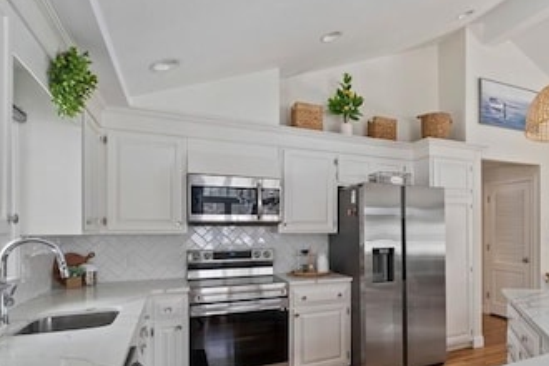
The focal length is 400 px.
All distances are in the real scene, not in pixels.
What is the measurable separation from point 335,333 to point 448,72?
10.5ft

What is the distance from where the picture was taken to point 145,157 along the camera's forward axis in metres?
3.37

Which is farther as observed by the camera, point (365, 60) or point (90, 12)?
point (365, 60)

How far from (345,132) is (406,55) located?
1.45m

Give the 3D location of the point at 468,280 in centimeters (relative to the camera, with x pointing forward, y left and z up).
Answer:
(382, -208, -104)

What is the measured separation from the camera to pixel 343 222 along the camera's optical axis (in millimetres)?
3613

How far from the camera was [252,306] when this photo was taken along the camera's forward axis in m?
3.13

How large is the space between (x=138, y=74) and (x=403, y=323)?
9.32 ft

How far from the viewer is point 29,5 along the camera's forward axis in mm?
1852

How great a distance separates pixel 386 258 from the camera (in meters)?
3.38

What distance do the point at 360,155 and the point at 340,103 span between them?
53 cm

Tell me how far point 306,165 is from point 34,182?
1.97 meters

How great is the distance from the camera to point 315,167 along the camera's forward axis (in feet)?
12.2

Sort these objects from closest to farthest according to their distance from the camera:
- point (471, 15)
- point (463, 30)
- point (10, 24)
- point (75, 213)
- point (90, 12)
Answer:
point (10, 24) → point (90, 12) → point (75, 213) → point (471, 15) → point (463, 30)

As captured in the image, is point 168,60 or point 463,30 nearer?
point 168,60

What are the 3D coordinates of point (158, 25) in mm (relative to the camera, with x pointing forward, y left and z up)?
(2402, 553, 809)

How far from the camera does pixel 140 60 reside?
111 inches

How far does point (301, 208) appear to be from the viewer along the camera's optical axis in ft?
11.9

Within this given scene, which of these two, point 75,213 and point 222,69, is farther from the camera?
point 222,69

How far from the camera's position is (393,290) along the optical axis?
3.34 m

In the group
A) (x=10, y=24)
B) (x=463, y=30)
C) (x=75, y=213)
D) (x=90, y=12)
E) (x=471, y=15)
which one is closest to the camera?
(x=10, y=24)

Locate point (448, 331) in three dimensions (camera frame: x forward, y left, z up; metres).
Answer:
(3.69, -1.81, -1.54)

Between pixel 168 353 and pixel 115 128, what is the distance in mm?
1696
